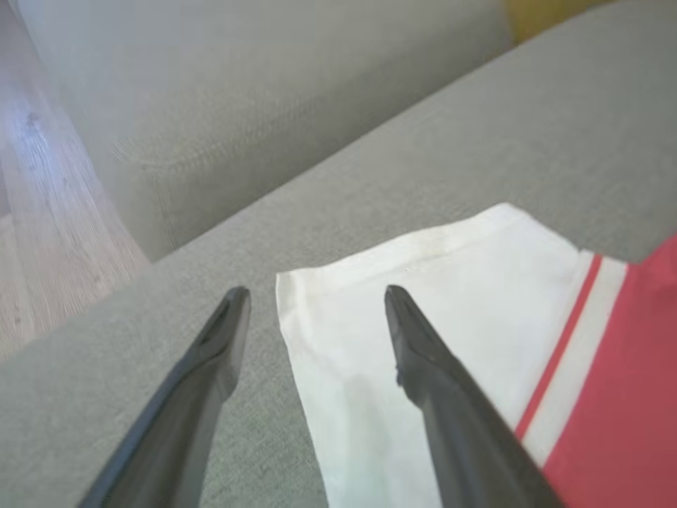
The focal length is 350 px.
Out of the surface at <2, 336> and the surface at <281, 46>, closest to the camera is the surface at <281, 46>.
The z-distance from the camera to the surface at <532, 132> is 25 centimetres.
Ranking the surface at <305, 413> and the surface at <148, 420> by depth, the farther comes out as the surface at <305, 413>.
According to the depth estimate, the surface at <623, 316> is 16 centimetres from the camera.
